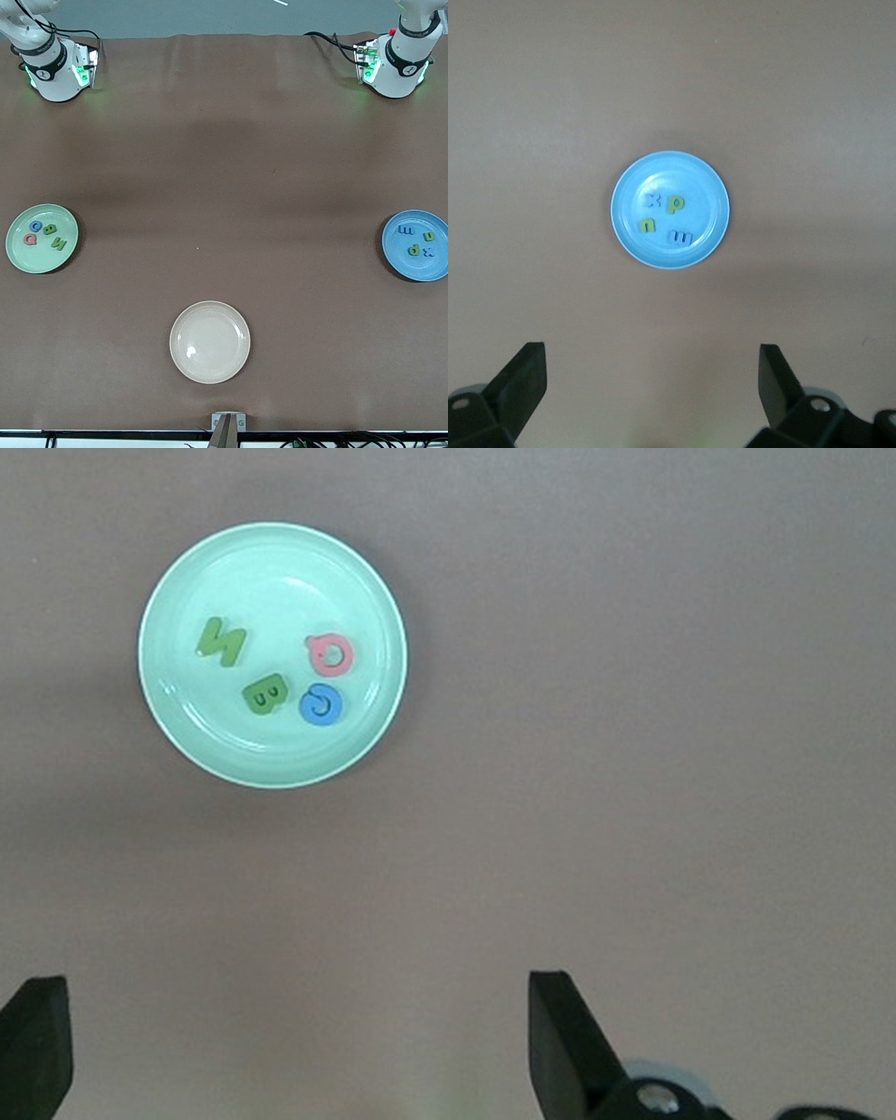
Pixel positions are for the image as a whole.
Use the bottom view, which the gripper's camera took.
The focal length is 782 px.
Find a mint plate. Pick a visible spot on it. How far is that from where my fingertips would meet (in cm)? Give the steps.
Where the fingertips would meet: at (299, 988), depth ≈ 16.4 cm
Mint plate: at (272, 579), depth ≈ 58.5 cm
Ahead = object depth - fingertip depth = 58.5 - 16.4 = 42.1 cm
Right of the fingertips ≈ -4.8 cm
Down from the fingertips ≈ -15.3 cm
Total distance = √(ahead² + right² + down²) = √(42.1² + (-4.8)² + (-15.3)²) = 45.1 cm
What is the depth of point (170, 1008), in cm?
66.0
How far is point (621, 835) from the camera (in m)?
0.62
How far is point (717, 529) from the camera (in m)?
0.58
